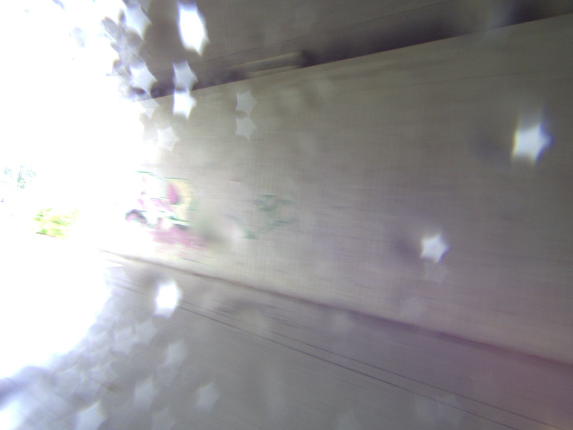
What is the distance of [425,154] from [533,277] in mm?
2148

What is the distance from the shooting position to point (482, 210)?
17.0 ft

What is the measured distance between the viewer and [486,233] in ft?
16.8

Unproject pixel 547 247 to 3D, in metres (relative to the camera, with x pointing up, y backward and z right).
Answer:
(-0.41, -4.80, 3.40)

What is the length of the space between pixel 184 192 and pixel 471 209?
18.4ft

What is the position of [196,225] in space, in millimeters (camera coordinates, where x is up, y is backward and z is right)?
(-233, -7643, -1998)

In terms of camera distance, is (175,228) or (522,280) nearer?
(522,280)

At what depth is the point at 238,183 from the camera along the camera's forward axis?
23.4 ft

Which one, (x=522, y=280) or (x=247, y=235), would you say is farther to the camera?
(x=247, y=235)

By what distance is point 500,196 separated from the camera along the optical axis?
5082mm

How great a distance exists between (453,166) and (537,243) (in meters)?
1.45

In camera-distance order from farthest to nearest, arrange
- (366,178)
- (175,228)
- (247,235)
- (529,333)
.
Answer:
(175,228) → (247,235) → (366,178) → (529,333)

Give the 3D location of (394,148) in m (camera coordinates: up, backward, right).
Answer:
(1.01, -5.80, 1.71)

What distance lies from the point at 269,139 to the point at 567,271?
4937 millimetres

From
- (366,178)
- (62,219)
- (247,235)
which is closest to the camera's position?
(366,178)

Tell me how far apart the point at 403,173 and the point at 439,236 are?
1.08 meters

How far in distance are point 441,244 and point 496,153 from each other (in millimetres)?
1419

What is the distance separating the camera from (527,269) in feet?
16.0

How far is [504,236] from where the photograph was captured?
502cm

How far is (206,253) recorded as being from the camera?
7.47m

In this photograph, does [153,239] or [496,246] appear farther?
[153,239]

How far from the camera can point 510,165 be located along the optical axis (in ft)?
16.6

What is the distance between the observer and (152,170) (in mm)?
8421
